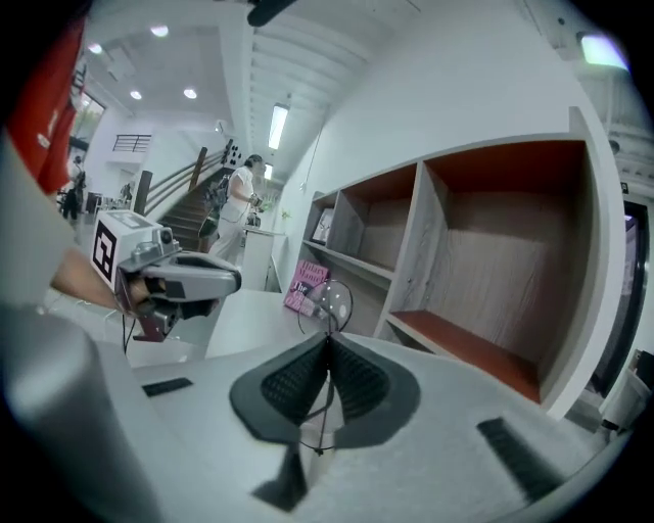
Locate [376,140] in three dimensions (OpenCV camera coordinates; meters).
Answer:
(0.223, -0.548, 0.601)

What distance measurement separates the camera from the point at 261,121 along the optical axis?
2.020 m

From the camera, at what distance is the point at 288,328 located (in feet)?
1.879

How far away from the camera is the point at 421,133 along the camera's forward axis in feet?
1.236

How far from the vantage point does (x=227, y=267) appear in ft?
0.512

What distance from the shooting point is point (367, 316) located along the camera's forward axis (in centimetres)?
47.0

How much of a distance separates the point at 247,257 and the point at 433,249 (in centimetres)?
172.9

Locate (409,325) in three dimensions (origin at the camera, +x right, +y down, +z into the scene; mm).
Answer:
(122, 104, 207)

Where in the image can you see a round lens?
(329, 299)

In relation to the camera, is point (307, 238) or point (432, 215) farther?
point (307, 238)

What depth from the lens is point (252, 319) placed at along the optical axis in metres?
0.557

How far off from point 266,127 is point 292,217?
1.966 meters

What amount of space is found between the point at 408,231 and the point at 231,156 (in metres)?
6.434

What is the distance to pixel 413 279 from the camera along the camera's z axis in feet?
0.846

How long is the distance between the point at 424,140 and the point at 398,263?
0.437 meters

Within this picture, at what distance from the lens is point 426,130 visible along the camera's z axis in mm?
358

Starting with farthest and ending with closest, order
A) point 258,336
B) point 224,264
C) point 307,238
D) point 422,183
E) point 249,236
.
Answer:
point 249,236 > point 307,238 > point 258,336 > point 422,183 > point 224,264

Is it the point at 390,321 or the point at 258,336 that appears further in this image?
the point at 258,336
